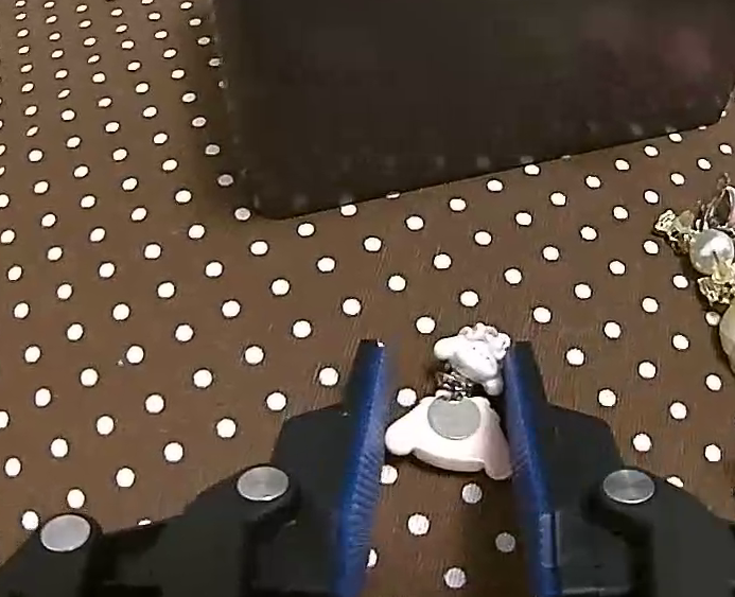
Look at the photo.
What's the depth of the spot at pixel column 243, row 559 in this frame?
7.1 centimeters
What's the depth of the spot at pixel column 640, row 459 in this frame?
12.0 centimeters
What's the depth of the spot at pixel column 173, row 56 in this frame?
18.4 centimeters
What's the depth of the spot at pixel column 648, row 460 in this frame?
12.0 centimeters
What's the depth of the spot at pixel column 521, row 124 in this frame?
14.7 centimeters
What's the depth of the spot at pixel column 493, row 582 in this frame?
11.0 centimeters
